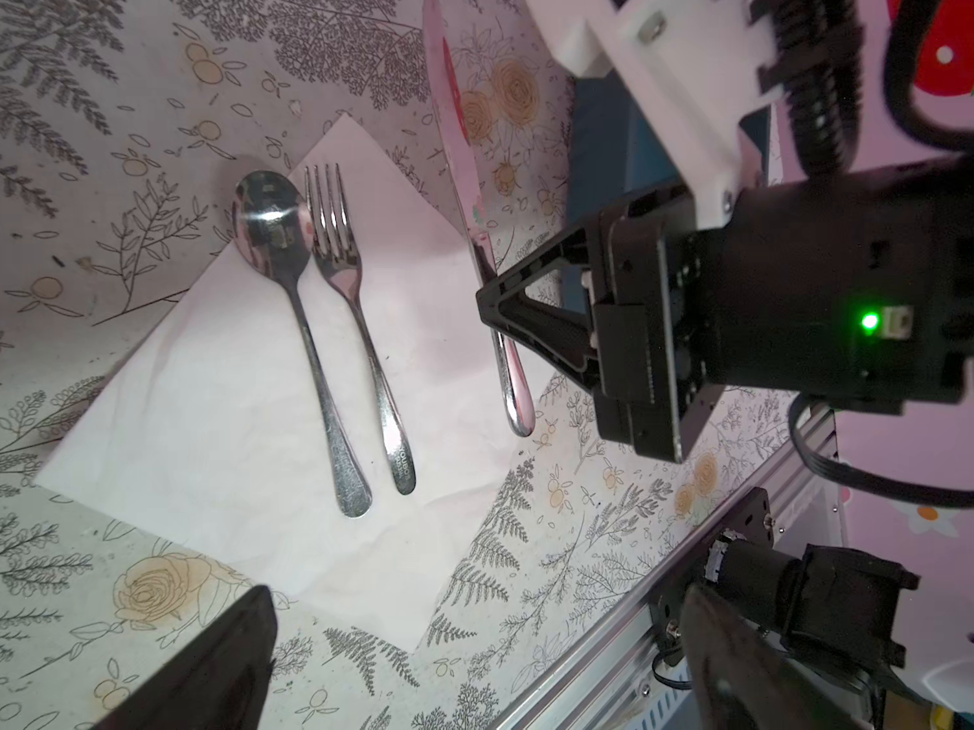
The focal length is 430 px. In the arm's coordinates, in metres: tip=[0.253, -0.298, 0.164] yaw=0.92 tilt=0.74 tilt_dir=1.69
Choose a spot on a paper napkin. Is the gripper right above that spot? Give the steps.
Paper napkin: pixel (200, 424)
Where the gripper would land: (312, 475)
Error right in the picture ≈ -0.048 m
Error up in the picture ≈ 0.027 m
Picture right, in the arm's axes = (cos(yaw), sin(yaw)) = (cos(0.92), sin(0.92)) = (0.606, 0.796)
Picture up, in the arm's axes = (-sin(yaw), cos(yaw)) = (-0.796, 0.606)
Move = error right × picture right + error up × picture up = -0.048 × (0.606, 0.796) + 0.027 × (-0.796, 0.606) = (-0.051, -0.022) m
Target = tip + move = (0.253, -0.298) + (-0.051, -0.022) = (0.202, -0.320) m
Distance to move = √((-0.051)² + (-0.022)²) = 0.056 m
Lined up (within 0.02 m)? 0.056 ≥ 0.02, so no
